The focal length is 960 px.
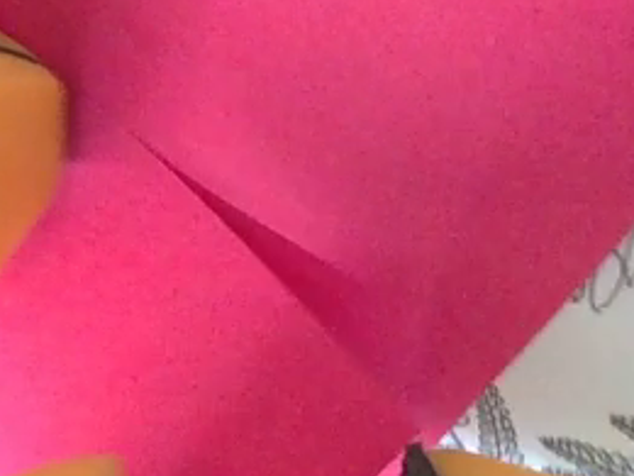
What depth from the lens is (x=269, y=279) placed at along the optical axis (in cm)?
11.0

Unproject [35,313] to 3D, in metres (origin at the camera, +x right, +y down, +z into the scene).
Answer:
(-0.036, 0.009, 0.121)

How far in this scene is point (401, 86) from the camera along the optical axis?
99 millimetres

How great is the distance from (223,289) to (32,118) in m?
0.030

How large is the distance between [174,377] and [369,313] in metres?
0.026

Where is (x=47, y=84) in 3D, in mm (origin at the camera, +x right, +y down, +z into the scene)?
(-29, -17, 101)

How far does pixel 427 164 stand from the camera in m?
0.101

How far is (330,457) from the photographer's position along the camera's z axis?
0.375 feet

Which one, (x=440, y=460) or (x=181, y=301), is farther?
(x=181, y=301)

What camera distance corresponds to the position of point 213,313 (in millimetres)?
113

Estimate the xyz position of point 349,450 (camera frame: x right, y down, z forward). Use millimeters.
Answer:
(4, 24, 113)

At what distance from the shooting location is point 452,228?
0.103m

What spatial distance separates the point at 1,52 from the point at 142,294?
0.033 meters

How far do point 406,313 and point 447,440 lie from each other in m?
0.016

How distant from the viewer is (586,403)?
4.14 inches

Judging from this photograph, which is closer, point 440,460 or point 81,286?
point 440,460

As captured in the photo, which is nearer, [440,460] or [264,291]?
[440,460]

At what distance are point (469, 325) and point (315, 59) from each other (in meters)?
0.033

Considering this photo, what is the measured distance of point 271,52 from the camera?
0.334 feet

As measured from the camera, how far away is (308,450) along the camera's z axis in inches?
4.52
